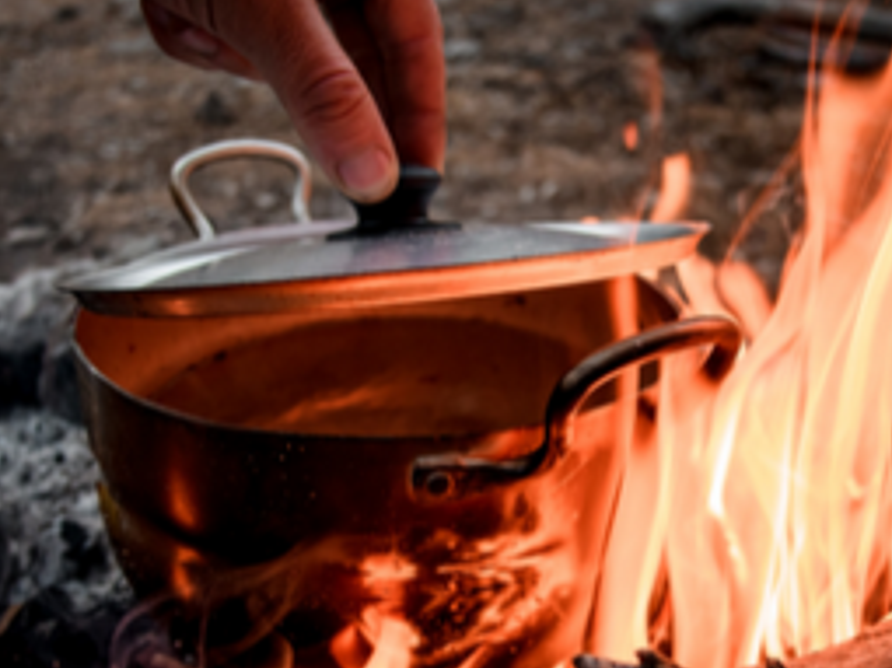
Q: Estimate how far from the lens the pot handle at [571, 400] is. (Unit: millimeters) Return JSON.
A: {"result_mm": 415}
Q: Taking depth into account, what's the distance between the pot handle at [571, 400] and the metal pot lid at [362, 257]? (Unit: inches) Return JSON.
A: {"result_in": 3.7}
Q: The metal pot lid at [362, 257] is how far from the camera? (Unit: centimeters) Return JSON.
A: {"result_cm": 43.5}
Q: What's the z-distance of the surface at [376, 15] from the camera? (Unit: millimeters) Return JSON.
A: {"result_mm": 559}
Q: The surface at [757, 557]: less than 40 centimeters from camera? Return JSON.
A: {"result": false}
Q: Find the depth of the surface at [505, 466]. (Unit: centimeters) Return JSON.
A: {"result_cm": 42.4}
